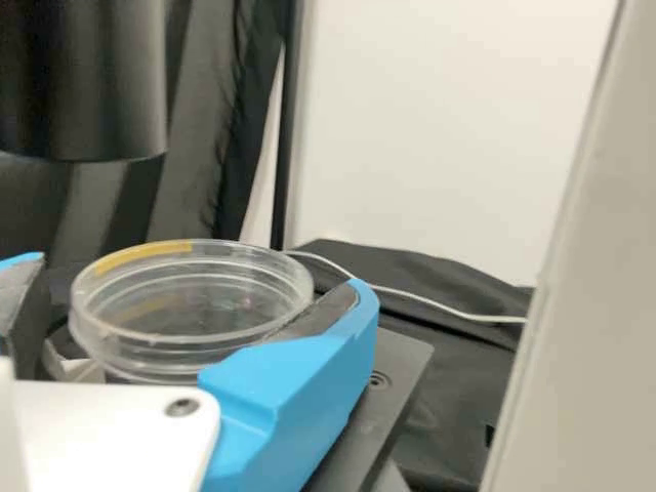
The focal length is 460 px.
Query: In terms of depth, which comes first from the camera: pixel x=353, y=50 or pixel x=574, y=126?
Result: pixel x=574, y=126
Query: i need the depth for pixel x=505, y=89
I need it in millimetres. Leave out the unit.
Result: 759
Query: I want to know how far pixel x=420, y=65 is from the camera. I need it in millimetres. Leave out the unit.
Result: 803
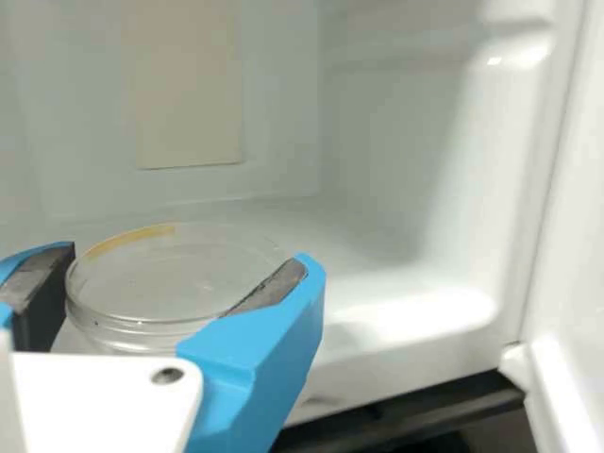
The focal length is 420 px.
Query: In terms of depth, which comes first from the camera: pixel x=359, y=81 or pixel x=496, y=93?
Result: pixel x=496, y=93
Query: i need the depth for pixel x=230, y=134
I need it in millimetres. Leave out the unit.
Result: 405
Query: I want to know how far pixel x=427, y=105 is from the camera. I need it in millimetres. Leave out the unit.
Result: 263
